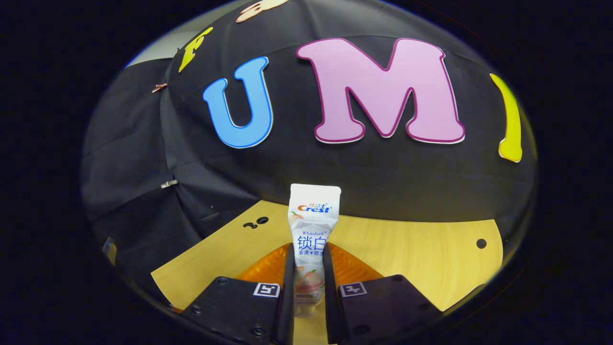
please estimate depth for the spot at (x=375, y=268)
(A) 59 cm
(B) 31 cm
B

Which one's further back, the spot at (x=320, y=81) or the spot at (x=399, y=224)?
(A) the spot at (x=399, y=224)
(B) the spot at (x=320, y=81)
A

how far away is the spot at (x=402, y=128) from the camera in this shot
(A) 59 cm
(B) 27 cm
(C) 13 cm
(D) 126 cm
B

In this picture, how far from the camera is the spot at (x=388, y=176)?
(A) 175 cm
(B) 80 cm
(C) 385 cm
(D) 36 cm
D

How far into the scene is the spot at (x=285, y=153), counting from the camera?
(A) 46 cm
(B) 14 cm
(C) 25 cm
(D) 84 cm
A

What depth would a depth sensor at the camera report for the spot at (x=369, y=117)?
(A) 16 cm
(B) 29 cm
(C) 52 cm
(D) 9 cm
B

